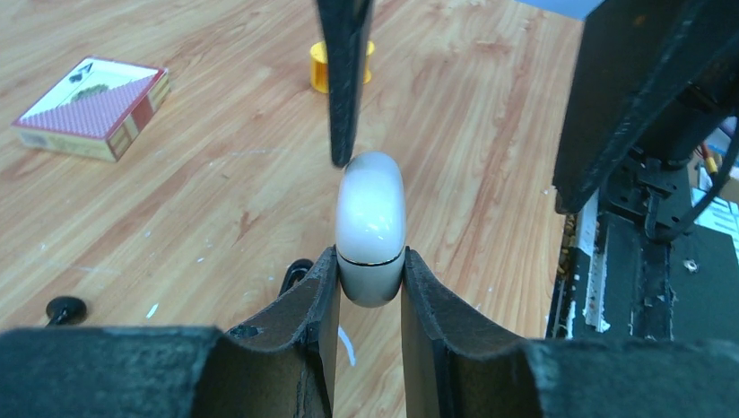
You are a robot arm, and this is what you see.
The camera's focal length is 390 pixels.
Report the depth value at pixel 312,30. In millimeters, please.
429
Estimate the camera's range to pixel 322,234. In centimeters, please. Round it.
26
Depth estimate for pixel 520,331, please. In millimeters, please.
232
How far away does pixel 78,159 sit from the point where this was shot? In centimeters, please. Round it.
28
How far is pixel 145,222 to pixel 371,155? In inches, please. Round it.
7
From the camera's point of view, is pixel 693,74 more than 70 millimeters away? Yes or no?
Yes.
